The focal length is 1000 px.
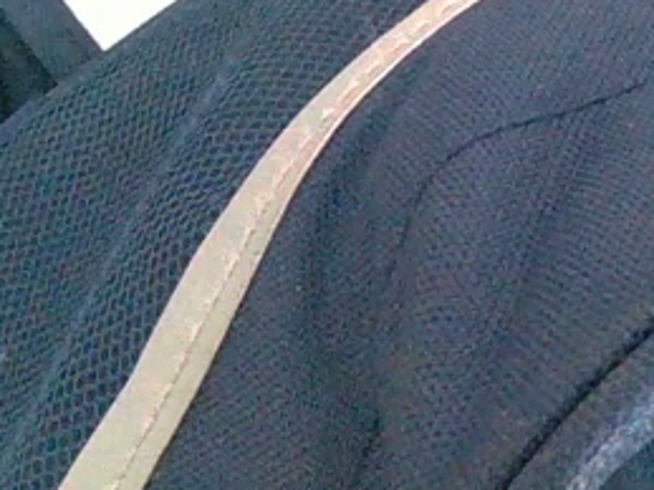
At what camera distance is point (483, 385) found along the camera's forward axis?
8.0cm

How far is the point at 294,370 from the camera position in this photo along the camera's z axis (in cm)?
12.3

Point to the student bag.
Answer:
(392, 213)

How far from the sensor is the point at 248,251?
0.421ft

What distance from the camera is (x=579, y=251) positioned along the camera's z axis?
0.274 ft

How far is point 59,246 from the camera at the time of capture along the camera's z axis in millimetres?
151

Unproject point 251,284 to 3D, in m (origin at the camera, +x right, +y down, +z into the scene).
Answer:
(-0.009, 0.005, 0.128)

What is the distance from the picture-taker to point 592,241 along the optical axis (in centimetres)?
8.4

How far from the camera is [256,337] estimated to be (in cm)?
12.6

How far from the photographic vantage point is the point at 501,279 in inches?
3.45
